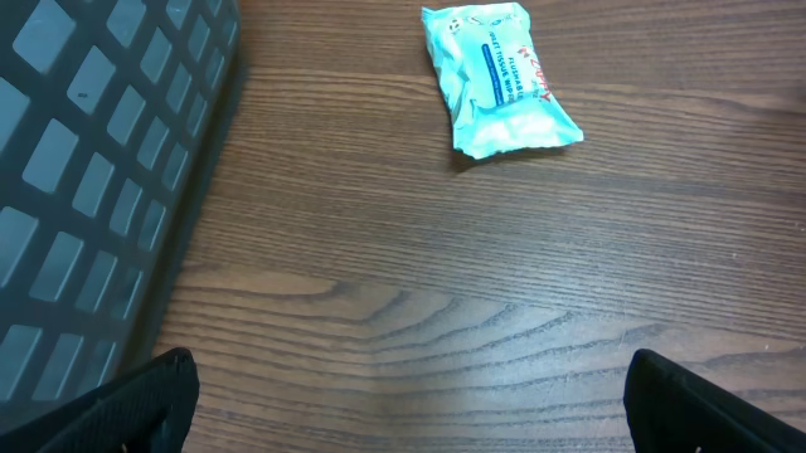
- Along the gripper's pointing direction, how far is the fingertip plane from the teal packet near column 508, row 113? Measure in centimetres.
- 18.5 centimetres
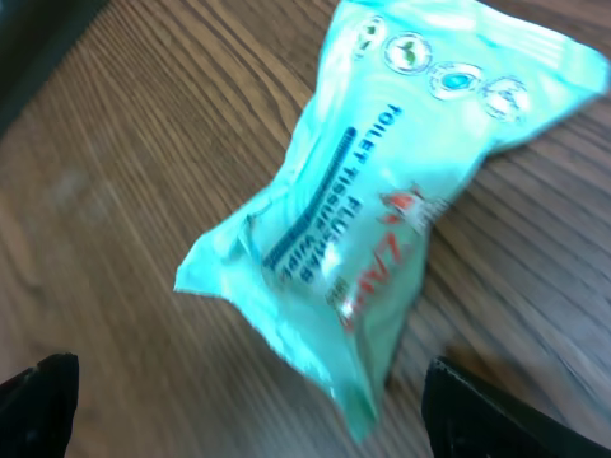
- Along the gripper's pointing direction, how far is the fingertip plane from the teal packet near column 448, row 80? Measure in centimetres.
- 5.0 centimetres
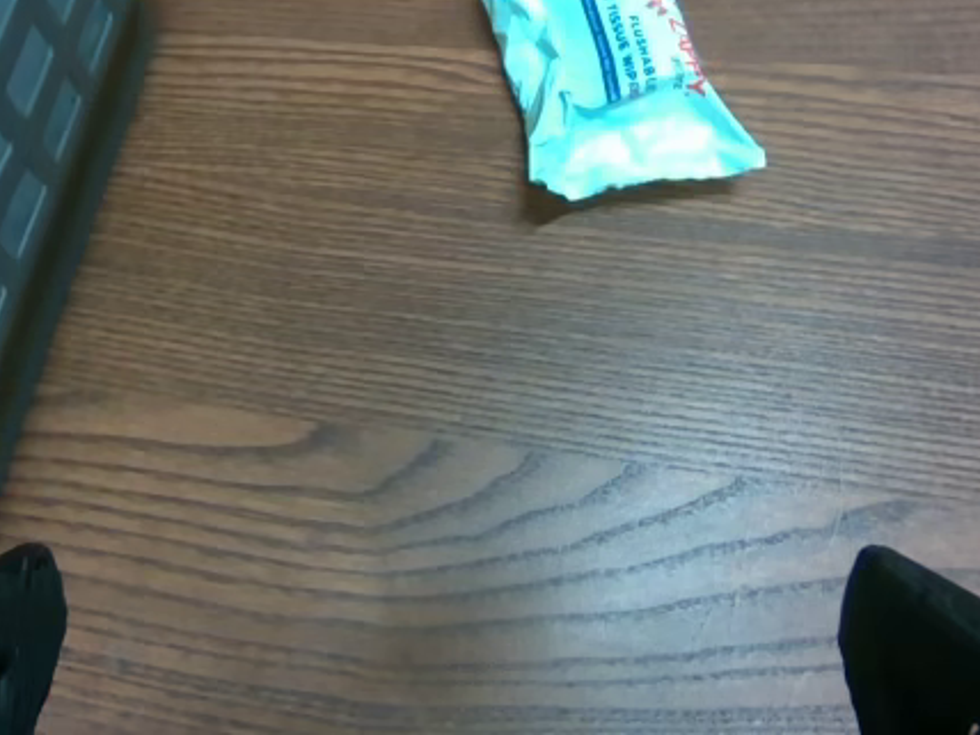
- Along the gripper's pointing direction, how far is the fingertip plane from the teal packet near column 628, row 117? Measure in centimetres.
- 18.5 centimetres
